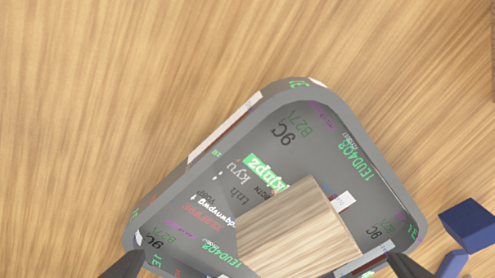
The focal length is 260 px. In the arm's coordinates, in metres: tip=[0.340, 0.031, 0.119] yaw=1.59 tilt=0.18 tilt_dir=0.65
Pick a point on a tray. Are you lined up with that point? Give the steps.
Tray: at (260, 173)
Spot straight below the gripper: (250, 177)
Error right in the image ≈ 0.006 m
Error up in the image ≈ 0.003 m
Image right, in the arm's axes = (cos(yaw), sin(yaw)) = (cos(1.59), sin(1.59)) = (-0.019, 1.000)
Image up, in the arm's axes = (-sin(yaw), cos(yaw)) = (-1.000, -0.019)
Move = error right · image right + error up · image up = 0.006 · (-0.019, 1.000) + 0.003 · (-1.000, -0.019) = (-0.003, 0.006) m
Goal = tip + move = (0.340, 0.031) + (-0.003, 0.006) = (0.337, 0.037) m
Distance to move = √((-0.003)² + 0.006²) = 0.007 m
Lined up (within 0.02 m)? 0.007 < 0.02, so yes
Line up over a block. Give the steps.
Block: at (294, 237)
Spot straight below the gripper: (250, 177)
Error right in the image ≈ 0.020 m
Error up in the image ≈ -0.016 m
Image right, in the arm's axes = (cos(yaw), sin(yaw)) = (cos(1.59), sin(1.59)) = (-0.019, 1.000)
Image up, in the arm's axes = (-sin(yaw), cos(yaw)) = (-1.000, -0.019)
Move = error right · image right + error up · image up = 0.020 · (-0.019, 1.000) + (-0.016) · (-1.000, -0.019) = (0.016, 0.020) m
Goal = tip + move = (0.340, 0.031) + (0.016, 0.020) = (0.356, 0.051) m
Distance to move = √(0.016² + 0.020²) = 0.026 m
Lined up before the move (within 0.02 m)? 0.026 ≥ 0.02, so no
